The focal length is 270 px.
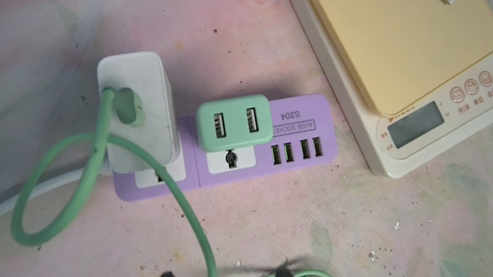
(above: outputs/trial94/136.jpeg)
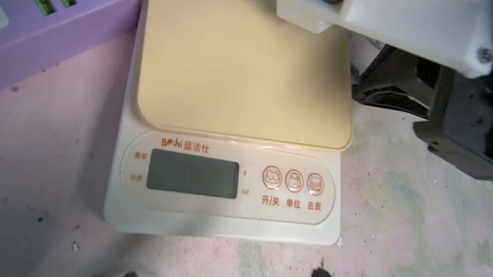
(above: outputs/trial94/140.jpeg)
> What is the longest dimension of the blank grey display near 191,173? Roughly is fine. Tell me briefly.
Looks like 5 cm.
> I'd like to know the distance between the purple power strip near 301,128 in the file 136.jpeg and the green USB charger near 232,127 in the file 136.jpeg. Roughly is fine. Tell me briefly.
~7 cm
